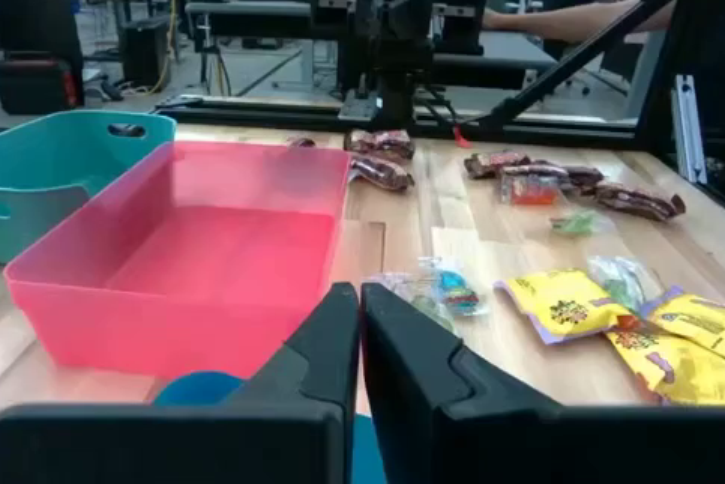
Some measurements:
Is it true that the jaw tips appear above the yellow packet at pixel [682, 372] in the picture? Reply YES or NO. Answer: YES.
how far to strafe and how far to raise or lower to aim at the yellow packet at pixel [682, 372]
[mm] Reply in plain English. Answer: Needs 207 mm right and 127 mm down to point at the yellow packet at pixel [682, 372].
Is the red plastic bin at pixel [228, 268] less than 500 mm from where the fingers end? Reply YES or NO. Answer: YES
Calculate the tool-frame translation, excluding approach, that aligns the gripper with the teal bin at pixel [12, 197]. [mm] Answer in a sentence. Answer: To line the gripper up with the teal bin at pixel [12, 197] in its own frame, it should move 229 mm left and 49 mm down.
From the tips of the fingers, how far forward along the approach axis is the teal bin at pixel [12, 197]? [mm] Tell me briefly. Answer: 234 mm in the pointing direction.
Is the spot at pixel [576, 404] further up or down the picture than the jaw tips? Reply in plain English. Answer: In the picture, the spot at pixel [576, 404] appears further down.
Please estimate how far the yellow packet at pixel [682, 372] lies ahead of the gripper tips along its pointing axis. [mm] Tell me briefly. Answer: 141 mm in the pointing direction.
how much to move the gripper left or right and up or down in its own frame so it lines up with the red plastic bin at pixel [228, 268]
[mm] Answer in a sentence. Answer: The in-plane displacement from the gripper axis to the red plastic bin at pixel [228, 268] amounts to 82 mm left and 121 mm down.
